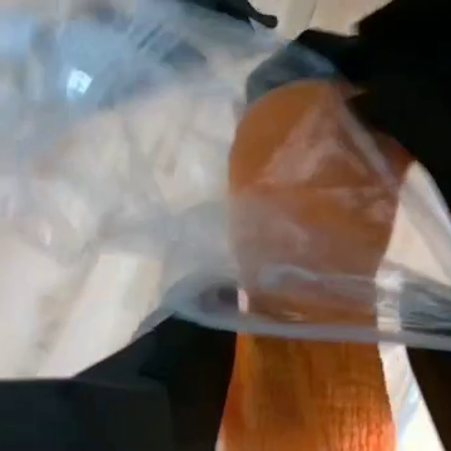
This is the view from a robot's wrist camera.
**Question:** Tell me whether the jaws would still fall short of the plastic bag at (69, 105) once pushed 20 cm along their axis.
**Answer:** Yes.

**Question:** Relative to where the hand is now, is the plastic bag left or right?
**Answer:** Left.

